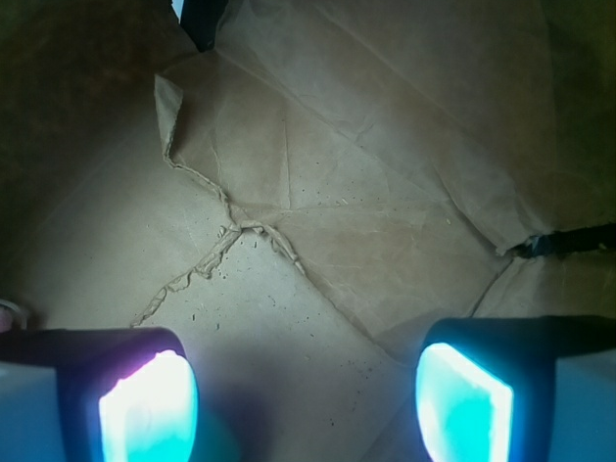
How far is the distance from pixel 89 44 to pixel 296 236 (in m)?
0.112

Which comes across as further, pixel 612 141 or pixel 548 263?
pixel 548 263

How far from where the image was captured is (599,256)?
0.269 feet

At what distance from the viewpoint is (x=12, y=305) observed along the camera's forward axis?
11.3 cm

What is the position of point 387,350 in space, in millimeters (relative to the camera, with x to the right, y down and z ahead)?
(28, 42, 114)

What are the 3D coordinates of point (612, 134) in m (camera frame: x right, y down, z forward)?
(0.071, -0.023, 0.070)

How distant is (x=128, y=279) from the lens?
0.419ft

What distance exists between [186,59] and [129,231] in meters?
0.083

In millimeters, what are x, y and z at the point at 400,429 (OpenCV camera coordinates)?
(32, 69, 110)

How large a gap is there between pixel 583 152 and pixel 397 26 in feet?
0.219

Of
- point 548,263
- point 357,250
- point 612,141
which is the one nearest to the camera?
point 612,141

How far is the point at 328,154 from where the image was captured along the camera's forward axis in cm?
13.9

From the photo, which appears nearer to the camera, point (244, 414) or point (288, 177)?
point (244, 414)

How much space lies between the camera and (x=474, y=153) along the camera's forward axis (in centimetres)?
11.4

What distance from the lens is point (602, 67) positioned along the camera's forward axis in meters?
0.065

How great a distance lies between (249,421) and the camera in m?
0.112

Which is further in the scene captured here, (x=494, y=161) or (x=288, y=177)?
(x=288, y=177)

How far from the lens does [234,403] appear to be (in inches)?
4.50

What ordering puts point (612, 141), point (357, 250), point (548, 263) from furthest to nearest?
point (357, 250) → point (548, 263) → point (612, 141)

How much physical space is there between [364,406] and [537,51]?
0.118m

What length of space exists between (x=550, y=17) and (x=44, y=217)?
0.187 meters

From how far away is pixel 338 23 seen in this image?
0.384 feet

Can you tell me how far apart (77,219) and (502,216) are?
0.167m
